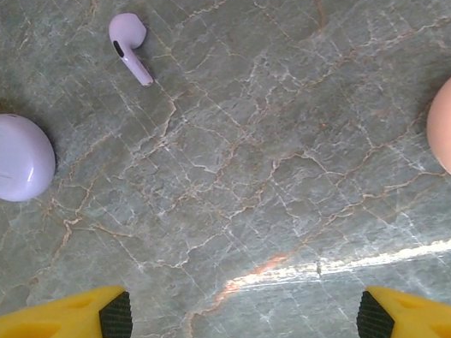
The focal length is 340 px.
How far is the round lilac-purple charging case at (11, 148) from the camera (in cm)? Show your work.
Physical size ≈ 4.8 cm
Edge pixels: (11, 115), (11, 201)
Size in the image = 201 − 115 = 86 px
Depth = focal length × physical size ÷ size in the image = 340 × 4.8 ÷ 86 = 19.0 cm
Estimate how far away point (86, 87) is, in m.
0.177
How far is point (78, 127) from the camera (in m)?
0.185
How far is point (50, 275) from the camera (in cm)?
22.1
